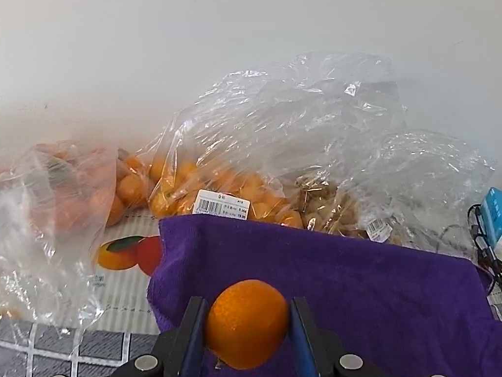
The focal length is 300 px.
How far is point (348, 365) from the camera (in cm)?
7.5
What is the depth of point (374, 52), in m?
0.297
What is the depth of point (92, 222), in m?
0.241
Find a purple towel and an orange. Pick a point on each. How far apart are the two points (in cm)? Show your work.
Purple towel: pixel (413, 312), depth ≈ 27.1 cm
Orange: pixel (247, 320), depth ≈ 10.2 cm
Gap across the image ≈ 18.2 cm
Depth gap = 27.1 - 10.2 = 16.9 cm
Straight-line distance = √(gap across the image² + depth gap²) = √(18.2² + 16.9²) = 24.8 cm
